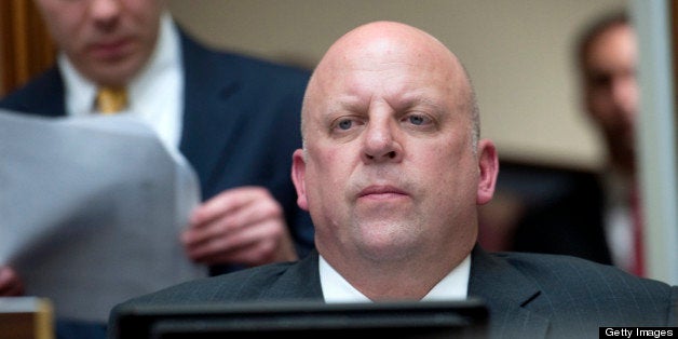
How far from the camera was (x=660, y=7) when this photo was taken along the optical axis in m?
8.02

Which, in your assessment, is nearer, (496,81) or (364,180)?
(364,180)

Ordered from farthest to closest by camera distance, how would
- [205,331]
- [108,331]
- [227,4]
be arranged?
[227,4] > [108,331] > [205,331]

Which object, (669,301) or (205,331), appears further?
(669,301)

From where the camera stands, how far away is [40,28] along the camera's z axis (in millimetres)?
8180

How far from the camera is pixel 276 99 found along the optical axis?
6.33 meters

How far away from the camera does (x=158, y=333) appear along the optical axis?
10.4 ft

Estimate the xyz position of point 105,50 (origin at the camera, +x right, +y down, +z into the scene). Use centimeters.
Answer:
(-45, -23, 639)

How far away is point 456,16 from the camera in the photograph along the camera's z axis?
1002 cm

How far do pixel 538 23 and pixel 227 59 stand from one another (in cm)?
399

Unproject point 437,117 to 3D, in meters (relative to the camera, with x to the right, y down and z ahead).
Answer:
(0.14, -0.08, 4.80)

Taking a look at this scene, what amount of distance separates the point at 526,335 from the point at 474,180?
1.37 ft

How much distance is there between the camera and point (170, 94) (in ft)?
21.1

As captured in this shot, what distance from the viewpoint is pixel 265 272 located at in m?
5.03

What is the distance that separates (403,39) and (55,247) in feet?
3.62

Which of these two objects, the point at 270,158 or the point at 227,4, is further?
the point at 227,4

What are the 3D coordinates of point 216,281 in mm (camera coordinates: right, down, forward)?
(-185, 169, 4965)

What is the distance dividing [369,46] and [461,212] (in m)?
0.29

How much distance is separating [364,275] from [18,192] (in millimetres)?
1166

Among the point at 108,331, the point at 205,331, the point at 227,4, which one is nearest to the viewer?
the point at 205,331

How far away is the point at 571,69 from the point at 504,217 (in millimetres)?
1218

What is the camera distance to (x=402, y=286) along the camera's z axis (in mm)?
4723

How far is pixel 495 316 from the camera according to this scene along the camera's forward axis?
15.6 ft
